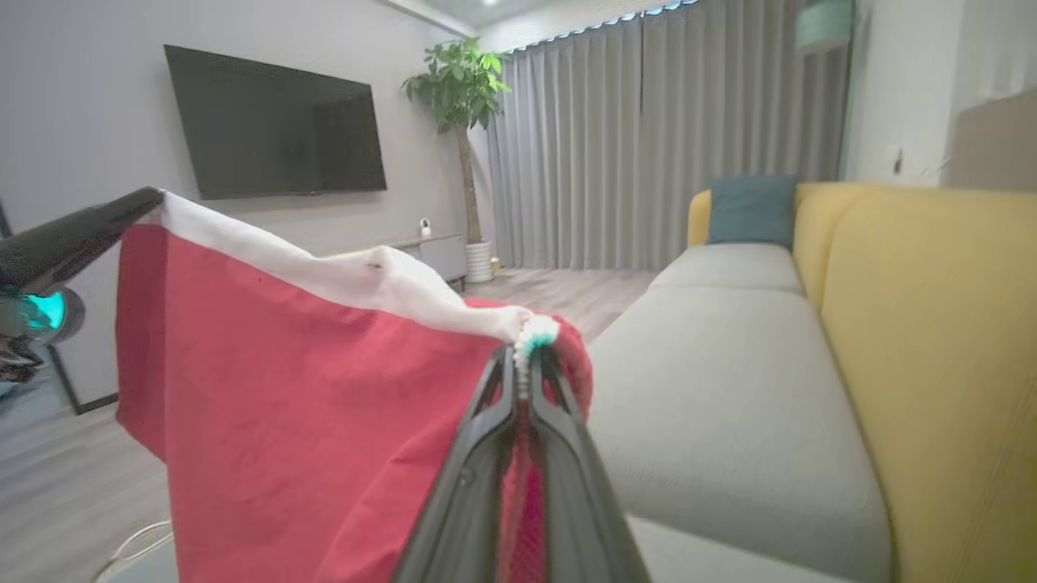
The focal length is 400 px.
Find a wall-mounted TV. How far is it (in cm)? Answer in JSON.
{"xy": [275, 121], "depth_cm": 224.9}
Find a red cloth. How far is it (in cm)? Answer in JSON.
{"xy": [309, 420], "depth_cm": 17.8}
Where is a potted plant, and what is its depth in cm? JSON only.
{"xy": [458, 81], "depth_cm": 311.2}
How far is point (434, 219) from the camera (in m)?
3.54
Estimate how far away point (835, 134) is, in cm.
279.8
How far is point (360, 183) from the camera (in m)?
2.78
